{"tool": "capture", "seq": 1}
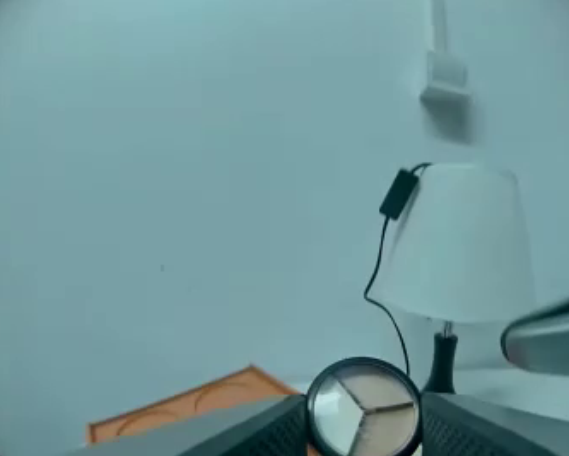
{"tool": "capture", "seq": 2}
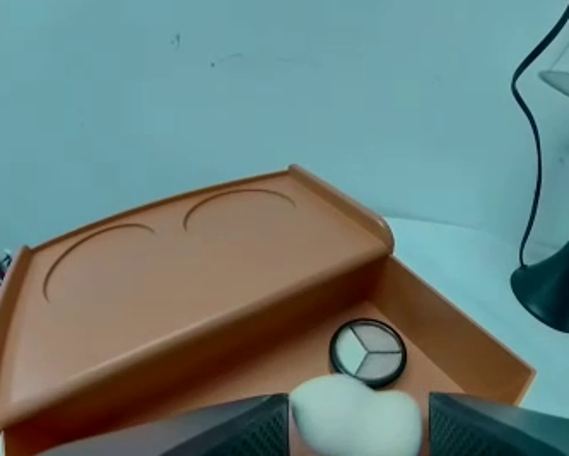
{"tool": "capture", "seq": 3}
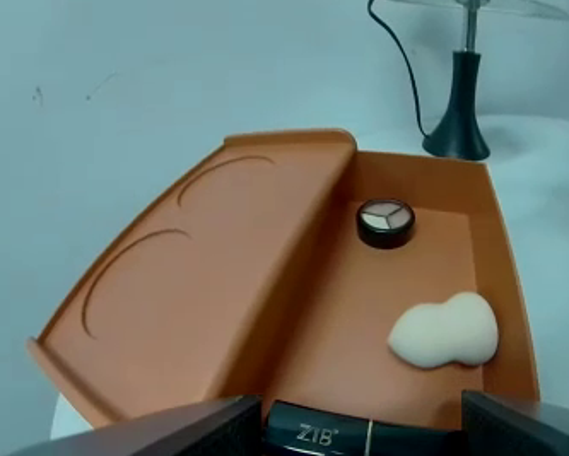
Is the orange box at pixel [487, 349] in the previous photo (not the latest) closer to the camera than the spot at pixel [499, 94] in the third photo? Yes.
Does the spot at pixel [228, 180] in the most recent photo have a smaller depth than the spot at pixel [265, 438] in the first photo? No.
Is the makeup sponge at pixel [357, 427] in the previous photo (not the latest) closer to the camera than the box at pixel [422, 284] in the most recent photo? Yes.
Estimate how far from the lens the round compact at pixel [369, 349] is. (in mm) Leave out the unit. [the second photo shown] 141
